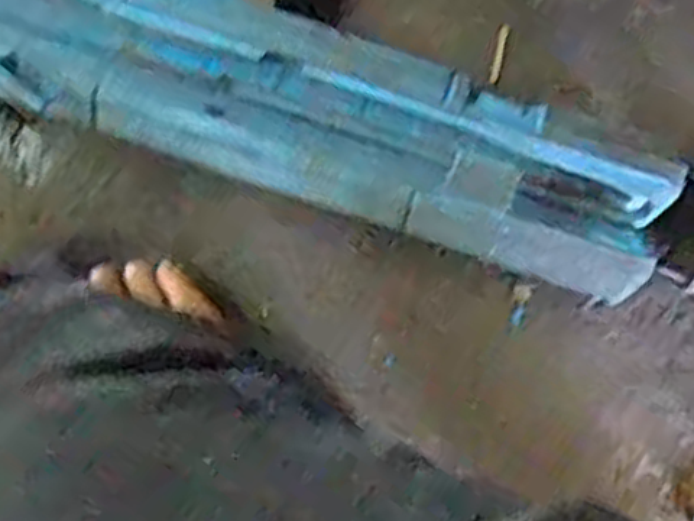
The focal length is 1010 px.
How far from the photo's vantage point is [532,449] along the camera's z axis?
0.638 m

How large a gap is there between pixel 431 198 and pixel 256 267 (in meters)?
0.125

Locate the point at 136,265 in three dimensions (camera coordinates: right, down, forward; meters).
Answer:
(-0.128, 0.003, 0.615)

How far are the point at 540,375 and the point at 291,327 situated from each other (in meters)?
0.161

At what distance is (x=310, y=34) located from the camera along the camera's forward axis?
0.594 meters

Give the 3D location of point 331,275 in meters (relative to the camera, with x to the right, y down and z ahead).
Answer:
(-0.010, 0.010, 0.648)

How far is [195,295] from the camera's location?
613mm

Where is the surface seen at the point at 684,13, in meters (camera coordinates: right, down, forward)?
(0.219, -0.160, 0.662)

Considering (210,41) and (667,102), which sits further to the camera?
(667,102)

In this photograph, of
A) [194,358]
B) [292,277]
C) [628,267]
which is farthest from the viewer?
[292,277]

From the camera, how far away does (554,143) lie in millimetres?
585

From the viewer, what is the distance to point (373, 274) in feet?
2.129

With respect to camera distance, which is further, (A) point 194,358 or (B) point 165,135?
(B) point 165,135

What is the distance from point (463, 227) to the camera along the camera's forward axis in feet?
1.956

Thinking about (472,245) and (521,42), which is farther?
(521,42)

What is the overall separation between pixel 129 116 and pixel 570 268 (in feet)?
0.893

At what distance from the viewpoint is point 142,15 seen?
593 mm

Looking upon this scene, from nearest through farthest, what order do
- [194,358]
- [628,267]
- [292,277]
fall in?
[194,358] → [628,267] → [292,277]

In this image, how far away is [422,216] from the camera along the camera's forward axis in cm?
59.8

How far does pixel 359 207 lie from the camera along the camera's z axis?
0.600 metres

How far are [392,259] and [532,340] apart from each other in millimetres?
103

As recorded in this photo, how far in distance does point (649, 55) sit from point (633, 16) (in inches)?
1.09

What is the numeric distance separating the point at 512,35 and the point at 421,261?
0.163 meters
